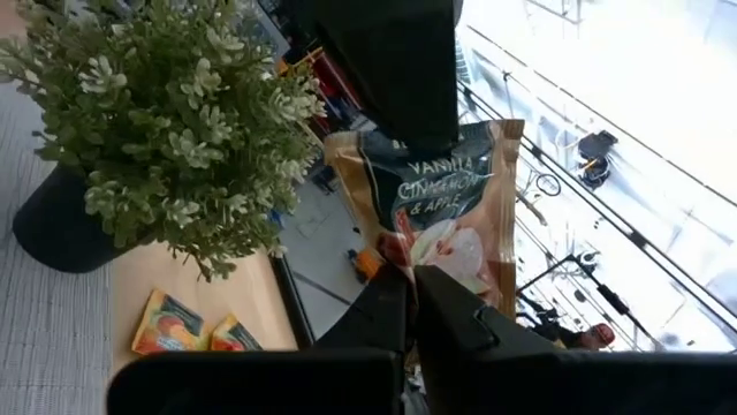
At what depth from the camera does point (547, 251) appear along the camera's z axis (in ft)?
13.172

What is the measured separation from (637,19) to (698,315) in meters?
2.620

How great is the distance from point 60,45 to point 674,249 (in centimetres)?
446.5

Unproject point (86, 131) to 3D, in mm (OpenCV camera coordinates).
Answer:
(-142, -39, 185)

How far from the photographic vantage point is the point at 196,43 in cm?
21.0

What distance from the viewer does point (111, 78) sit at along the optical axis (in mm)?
182

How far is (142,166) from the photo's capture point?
0.642ft

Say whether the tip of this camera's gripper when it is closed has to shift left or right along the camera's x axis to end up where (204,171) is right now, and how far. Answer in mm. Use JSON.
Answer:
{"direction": "left", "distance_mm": 103}

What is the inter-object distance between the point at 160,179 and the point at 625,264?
14.161 feet

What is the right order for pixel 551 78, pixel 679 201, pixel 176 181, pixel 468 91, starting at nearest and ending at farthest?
1. pixel 176 181
2. pixel 679 201
3. pixel 551 78
4. pixel 468 91

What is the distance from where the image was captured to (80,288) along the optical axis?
26.4cm

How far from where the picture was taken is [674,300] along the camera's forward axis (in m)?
3.347

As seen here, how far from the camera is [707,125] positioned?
9.584 ft

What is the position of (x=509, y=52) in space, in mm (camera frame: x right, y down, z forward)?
(1618, -1830, 4288)

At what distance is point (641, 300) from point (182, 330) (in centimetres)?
423.8

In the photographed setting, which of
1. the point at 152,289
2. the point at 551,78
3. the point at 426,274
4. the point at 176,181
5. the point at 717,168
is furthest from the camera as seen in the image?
the point at 551,78

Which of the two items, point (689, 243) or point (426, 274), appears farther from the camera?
point (689, 243)

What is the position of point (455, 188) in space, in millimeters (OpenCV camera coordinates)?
(25, -6, 109)

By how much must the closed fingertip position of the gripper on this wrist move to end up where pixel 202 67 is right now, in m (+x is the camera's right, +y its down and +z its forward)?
(-0.092, -0.088, 0.071)

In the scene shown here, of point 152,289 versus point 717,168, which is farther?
point 717,168

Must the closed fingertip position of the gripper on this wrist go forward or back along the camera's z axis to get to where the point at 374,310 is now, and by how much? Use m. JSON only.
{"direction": "back", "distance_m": 0.037}

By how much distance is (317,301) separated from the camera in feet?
9.457

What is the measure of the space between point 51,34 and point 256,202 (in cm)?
13.4

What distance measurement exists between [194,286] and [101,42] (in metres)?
0.248

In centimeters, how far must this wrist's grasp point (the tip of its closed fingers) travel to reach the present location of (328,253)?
375.7

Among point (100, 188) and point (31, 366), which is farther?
point (31, 366)

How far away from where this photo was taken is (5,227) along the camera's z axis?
0.245 m
